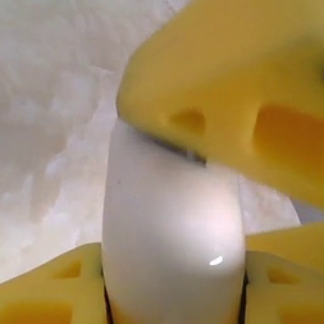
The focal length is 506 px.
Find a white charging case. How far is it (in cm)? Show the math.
Position in the image: (169, 282)
Edge pixels: (103, 258), (245, 258)
Span in the image = 245 - 103 = 142 px
Real span ≈ 2.0 cm
Distance from the camera = focal length · real span / span in the image = 506 · 2.0 / 142 = 7.1 cm
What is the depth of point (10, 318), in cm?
6.8
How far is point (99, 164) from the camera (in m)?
0.271
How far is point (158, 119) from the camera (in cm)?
6.9
